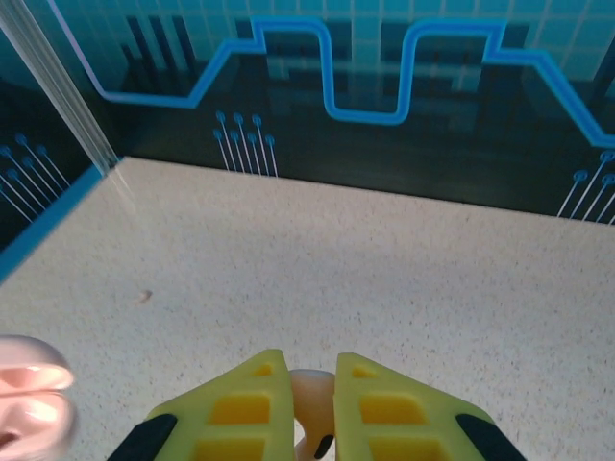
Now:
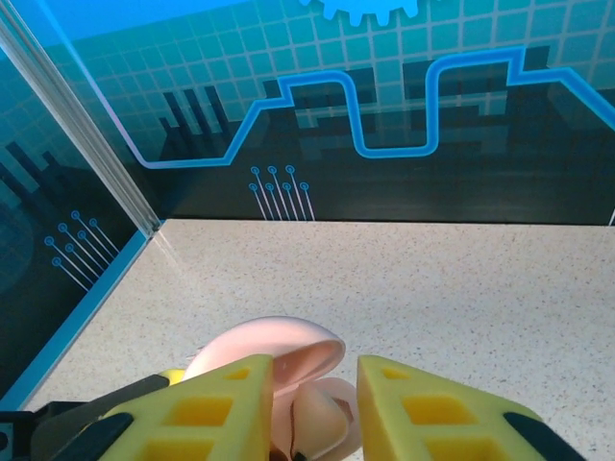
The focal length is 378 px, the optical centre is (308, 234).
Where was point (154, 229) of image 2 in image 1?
[110, 166]
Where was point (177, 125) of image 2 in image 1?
[140, 55]
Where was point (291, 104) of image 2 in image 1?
[263, 50]
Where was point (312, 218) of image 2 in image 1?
[275, 174]
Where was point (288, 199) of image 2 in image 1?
[253, 151]
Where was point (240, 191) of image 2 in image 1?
[204, 137]
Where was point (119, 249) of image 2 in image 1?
[70, 182]
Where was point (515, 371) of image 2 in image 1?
[445, 343]
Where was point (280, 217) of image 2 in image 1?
[242, 169]
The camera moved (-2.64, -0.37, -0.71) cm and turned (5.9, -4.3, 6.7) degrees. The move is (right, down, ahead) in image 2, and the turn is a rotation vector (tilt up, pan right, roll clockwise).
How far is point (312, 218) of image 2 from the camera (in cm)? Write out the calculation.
Match in image 1: (275, 174)
Lens distortion: small
Without the rotation = (275, 174) rotated by (-5.9, 4.3, -6.7) degrees = (299, 216)
Shift in x = 299 - 312 = -13 px
Pixels from centre = 299 - 308 = -9 px
Depth = (focal length · move right - pixels from centre · move ahead) / shift = (378 · (-2.64) - (-9) · (-0.71)) / (-13) = (-997.92 - 6.39) / (-13) = -1004.31 / (-13) = 77.3 cm
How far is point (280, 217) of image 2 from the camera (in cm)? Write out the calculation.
Match in image 1: (242, 169)
Lens distortion: small
Without the rotation = (242, 169) rotated by (-5.9, 4.3, -6.7) degrees = (267, 215)
Shift in x = 267 - 280 = -13 px
Pixels from centre = 267 - 308 = -41 px
Depth = (focal length · move right - pixels from centre · move ahead) / shift = (378 · (-2.64) - (-41) · (-0.71)) / (-13) = (-997.92 - 29.11) / (-13) = -1027.03 / (-13) = 79.0 cm
